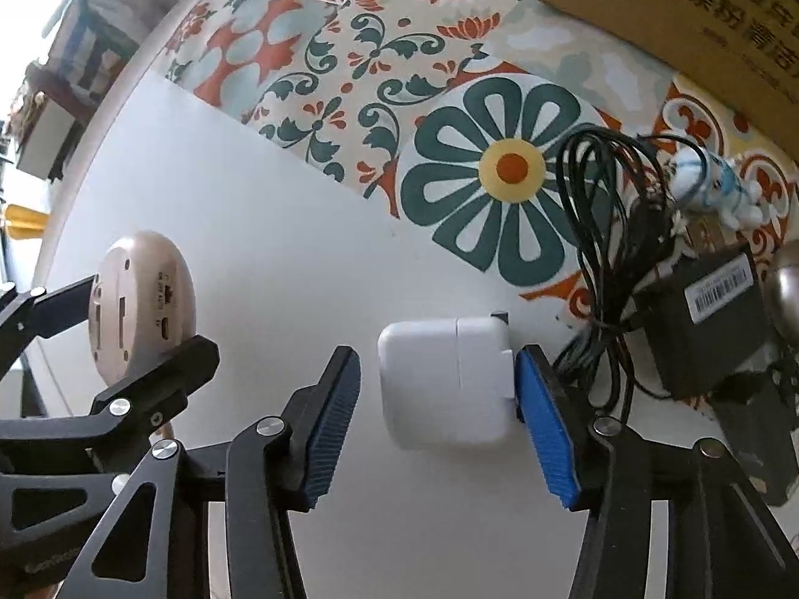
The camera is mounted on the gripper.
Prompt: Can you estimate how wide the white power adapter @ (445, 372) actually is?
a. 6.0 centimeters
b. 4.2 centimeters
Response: b. 4.2 centimeters

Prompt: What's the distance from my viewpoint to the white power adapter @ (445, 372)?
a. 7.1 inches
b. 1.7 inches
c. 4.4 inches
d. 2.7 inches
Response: c. 4.4 inches

